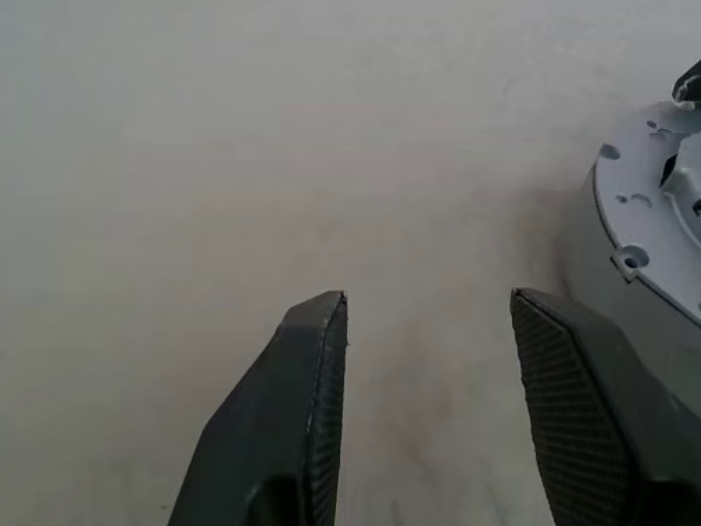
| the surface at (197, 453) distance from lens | 64 mm |
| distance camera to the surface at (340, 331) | 94 mm |
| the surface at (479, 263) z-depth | 152 mm |
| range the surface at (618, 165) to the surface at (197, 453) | 121 mm |
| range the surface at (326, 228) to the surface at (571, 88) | 116 mm |
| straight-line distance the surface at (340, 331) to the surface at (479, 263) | 70 mm |
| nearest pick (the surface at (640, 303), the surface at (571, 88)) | the surface at (640, 303) |
